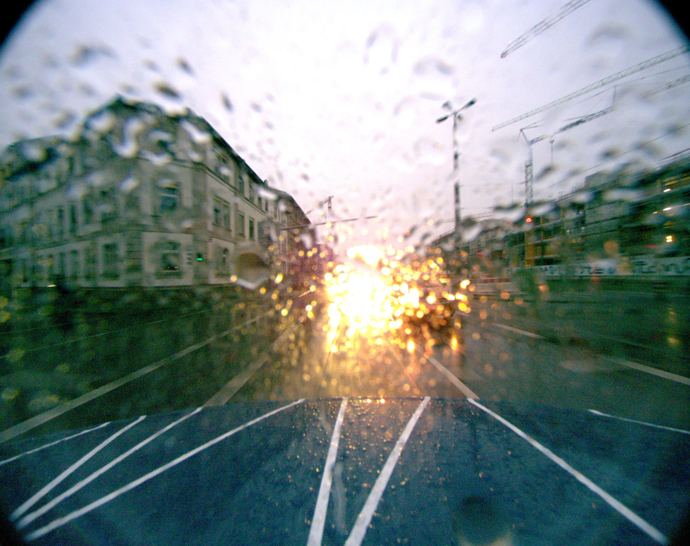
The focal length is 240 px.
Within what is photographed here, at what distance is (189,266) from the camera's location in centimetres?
1424

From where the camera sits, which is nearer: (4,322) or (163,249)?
(163,249)

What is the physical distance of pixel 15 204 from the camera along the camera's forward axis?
2542 cm

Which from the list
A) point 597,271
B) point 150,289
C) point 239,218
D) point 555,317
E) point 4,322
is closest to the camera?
point 555,317

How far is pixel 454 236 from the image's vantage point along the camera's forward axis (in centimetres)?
1572

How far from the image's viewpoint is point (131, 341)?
14517 millimetres

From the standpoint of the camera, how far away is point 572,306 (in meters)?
10.3

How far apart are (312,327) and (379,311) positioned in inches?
162

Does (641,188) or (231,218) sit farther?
(641,188)

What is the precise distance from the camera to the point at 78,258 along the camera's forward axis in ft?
62.6

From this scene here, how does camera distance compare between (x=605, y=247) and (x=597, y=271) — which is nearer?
(x=597, y=271)

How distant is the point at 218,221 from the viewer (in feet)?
61.4

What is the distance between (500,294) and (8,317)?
50.1 metres

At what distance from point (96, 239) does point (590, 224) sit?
68.9 meters

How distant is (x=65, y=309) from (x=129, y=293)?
12.9 feet

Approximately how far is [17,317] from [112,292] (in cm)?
2724

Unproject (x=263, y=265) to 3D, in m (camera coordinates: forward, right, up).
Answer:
(28.19, -9.69, 1.14)

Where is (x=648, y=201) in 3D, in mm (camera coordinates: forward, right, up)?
(36910, 46094, 11343)

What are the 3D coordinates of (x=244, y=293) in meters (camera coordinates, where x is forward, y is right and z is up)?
(22.24, -9.32, -1.66)

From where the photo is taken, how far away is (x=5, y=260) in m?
28.0

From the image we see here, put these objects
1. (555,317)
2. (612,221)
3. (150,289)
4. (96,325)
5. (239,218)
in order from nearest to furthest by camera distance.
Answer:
(555,317) → (150,289) → (96,325) → (239,218) → (612,221)

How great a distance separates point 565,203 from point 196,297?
67560mm

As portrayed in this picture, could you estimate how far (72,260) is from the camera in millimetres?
19242
